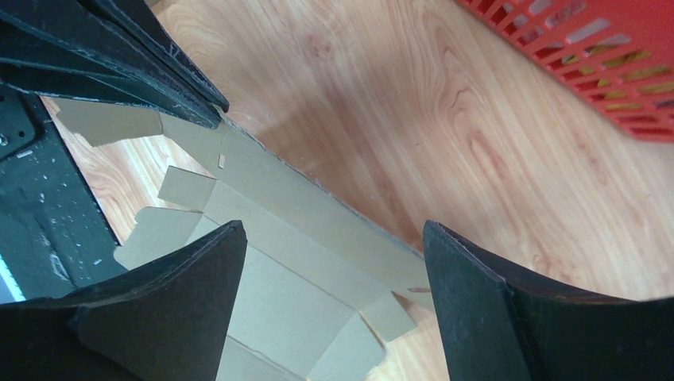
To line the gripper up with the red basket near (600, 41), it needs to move 0.18m to the right.
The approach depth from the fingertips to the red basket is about 0.13m.
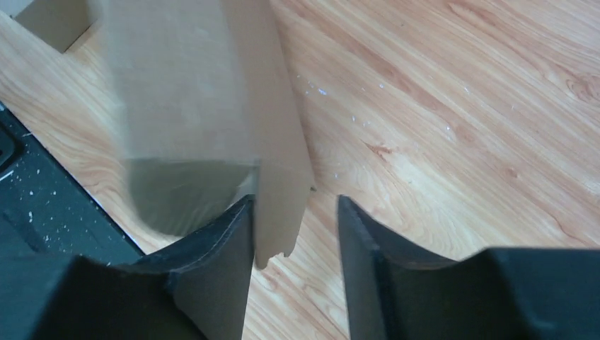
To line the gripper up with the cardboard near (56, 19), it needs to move 0.22m to the left.
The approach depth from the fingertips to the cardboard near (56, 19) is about 0.20m.
